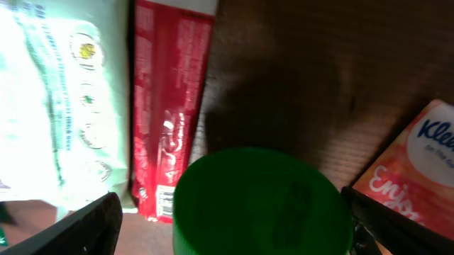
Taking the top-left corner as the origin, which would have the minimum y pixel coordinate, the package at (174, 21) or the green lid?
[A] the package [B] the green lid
A
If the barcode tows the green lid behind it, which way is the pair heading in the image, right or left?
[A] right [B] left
B
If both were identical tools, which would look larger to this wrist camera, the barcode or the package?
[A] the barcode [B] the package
B
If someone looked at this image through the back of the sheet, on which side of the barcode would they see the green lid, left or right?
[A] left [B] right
A
